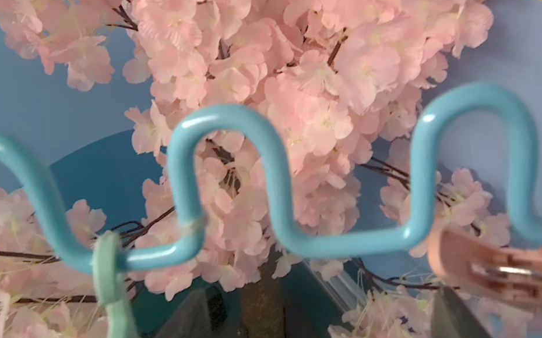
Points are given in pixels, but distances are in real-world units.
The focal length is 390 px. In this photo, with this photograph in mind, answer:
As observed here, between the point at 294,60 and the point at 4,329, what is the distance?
0.26 metres

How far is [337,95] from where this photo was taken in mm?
239

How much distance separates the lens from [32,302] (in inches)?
12.24

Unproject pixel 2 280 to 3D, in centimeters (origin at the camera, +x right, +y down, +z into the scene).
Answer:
(-18.0, 6.6, 30.7)

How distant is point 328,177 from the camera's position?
288mm

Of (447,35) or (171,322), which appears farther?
(447,35)

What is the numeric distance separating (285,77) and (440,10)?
0.386 ft

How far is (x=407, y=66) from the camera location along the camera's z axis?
0.748ft

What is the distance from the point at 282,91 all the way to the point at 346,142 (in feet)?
0.18

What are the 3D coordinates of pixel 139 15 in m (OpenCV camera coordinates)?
(-0.089, -0.100, 0.267)

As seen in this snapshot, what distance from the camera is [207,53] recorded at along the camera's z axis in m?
0.28

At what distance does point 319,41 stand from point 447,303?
0.22 meters

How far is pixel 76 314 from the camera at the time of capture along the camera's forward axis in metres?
0.32

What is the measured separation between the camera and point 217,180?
1.091 feet

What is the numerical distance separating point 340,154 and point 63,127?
571mm

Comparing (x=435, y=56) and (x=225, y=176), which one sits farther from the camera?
(x=225, y=176)

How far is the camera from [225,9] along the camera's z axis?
0.877 feet

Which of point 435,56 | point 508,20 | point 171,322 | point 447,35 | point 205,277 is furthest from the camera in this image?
point 205,277

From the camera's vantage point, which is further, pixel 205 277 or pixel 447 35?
pixel 205 277

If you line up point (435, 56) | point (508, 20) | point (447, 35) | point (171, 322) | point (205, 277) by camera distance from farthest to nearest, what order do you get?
point (205, 277) → point (508, 20) → point (435, 56) → point (447, 35) → point (171, 322)

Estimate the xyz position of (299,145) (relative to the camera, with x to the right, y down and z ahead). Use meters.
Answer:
(0.021, -0.017, 0.274)

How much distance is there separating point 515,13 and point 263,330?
0.45m

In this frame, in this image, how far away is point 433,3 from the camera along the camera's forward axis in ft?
0.70
